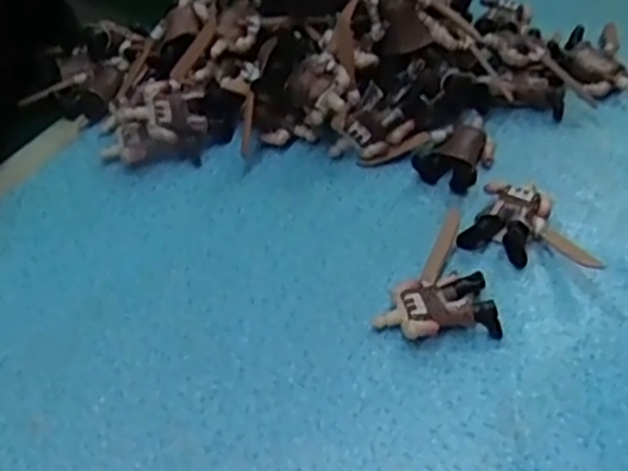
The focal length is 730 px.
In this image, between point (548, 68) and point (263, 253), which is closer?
point (263, 253)

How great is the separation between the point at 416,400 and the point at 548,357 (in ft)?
0.224

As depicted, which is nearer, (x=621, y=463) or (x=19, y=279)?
(x=621, y=463)

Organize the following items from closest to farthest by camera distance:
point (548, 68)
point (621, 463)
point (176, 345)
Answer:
1. point (621, 463)
2. point (176, 345)
3. point (548, 68)

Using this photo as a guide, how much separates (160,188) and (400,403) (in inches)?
7.72

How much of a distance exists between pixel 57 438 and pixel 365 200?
8.41 inches

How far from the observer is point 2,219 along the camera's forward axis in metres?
0.421

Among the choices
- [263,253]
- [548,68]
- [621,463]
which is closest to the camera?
[621,463]

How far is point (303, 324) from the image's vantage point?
0.379m

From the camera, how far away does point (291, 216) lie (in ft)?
1.400

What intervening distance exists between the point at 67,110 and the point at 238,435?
259 millimetres

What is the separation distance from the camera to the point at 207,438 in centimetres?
33.5

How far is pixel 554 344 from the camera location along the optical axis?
36.4cm

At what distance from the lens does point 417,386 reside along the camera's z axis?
0.354 metres

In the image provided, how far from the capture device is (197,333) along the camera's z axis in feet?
1.229

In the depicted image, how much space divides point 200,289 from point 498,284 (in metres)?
0.159

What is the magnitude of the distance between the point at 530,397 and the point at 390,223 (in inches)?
5.01

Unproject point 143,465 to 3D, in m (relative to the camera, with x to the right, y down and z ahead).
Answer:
(-0.078, 0.105, 0.326)

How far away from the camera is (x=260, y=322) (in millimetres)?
380

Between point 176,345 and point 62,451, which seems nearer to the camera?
point 62,451

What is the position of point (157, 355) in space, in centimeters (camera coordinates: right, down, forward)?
(-7.9, 6.1, 36.4)

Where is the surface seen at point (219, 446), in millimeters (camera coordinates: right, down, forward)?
(-44, 98, 333)

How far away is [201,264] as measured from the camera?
40.6cm
